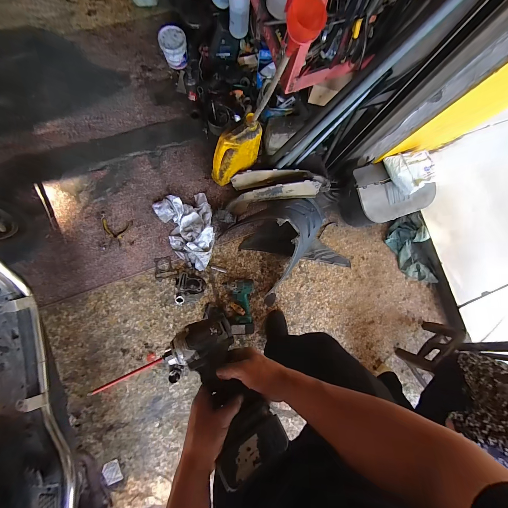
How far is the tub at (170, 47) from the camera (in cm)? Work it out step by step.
Edges: (169, 24), (177, 70)
Physical size across the line of sight ≈ 21.4 cm
Size in pixels = √((177 - 169)² + (70 - 24)²) = 47 px
Focal length ≈ 240 px
Depth = focal length · physical size / size in pixels = 240 · 21.4 / 47 = 109.3 cm
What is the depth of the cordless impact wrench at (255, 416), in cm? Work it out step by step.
Edges: (189, 324), (257, 470)
Physical size across the line of sight ≈ 28.9 cm
Size in pixels = √((257 - 189)² + (470 - 324)²) = 161 px
Depth = focal length · physical size / size in pixels = 240 · 28.9 / 161 = 43.1 cm
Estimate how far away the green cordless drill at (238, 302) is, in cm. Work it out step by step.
Edges: (239, 279), (240, 334)
Physical size across the line of sight ≈ 25.1 cm
Size in pixels = √((240 - 239)² + (334 - 279)²) = 55 px
Depth = focal length · physical size / size in pixels = 240 · 25.1 / 55 = 109.5 cm
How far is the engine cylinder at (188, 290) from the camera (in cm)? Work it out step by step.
Edges: (183, 271), (183, 304)
Physical size across the line of sight ≈ 14.5 cm
Size in pixels = 304 - 271 = 33 px
Depth = focal length · physical size / size in pixels = 240 · 14.5 / 33 = 105.5 cm
